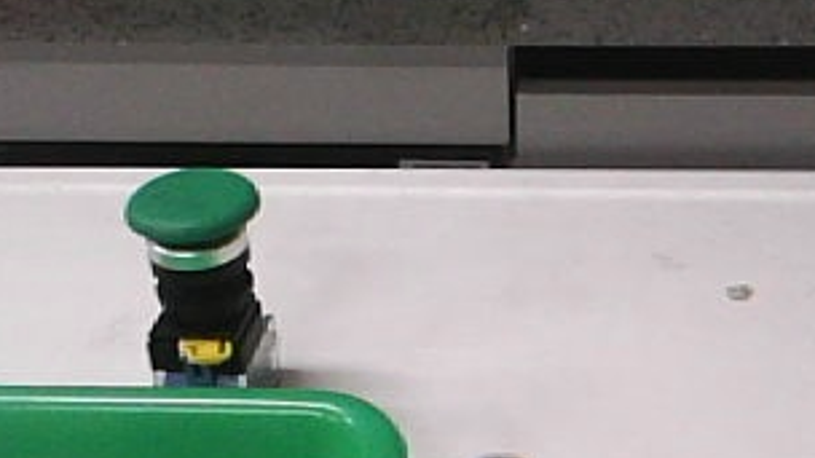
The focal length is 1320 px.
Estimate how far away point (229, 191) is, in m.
0.386
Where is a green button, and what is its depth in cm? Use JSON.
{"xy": [186, 210], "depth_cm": 37.6}
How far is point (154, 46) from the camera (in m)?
0.537
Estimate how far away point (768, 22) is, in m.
0.501
